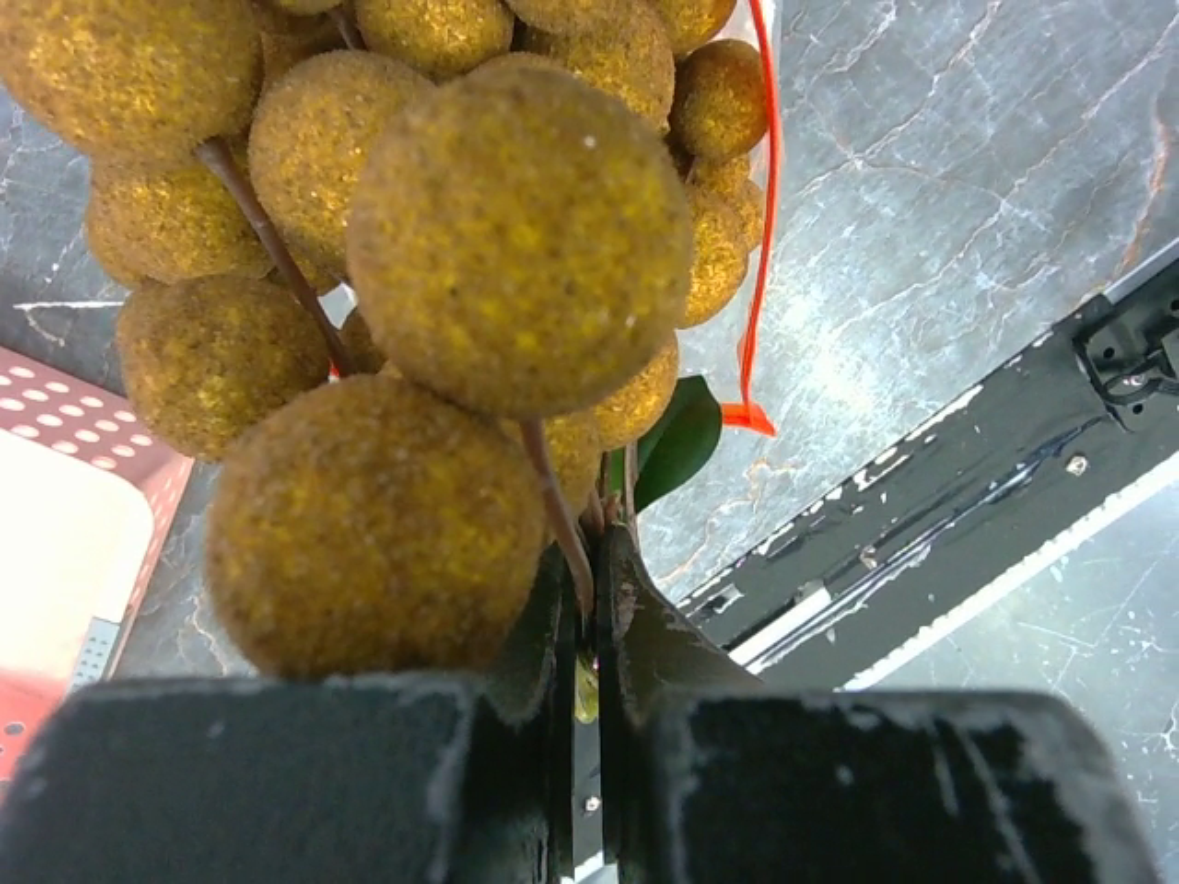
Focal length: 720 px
> How wide must the gripper open to fit around the yellow fruit at column 522, row 299? Use centimeters. Just the number.
2.8
